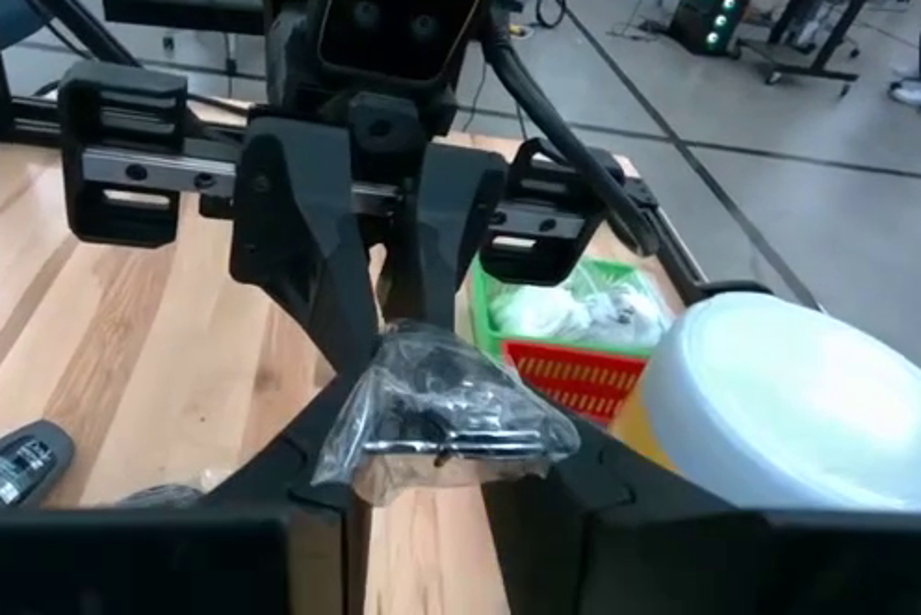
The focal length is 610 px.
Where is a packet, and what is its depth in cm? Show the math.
Position in the image: (444, 409)
Endpoints: (351, 390), (508, 478)
Size in the image = √((508 - 351)² + (478 - 390)²) = 180 px
True size ≈ 2.5 cm
Distance = focal length · true size / size in the image = 610 · 2.5 / 180 = 8.5 cm
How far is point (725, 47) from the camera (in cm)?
454.6
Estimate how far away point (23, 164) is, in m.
0.61
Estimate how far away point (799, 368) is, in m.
0.21
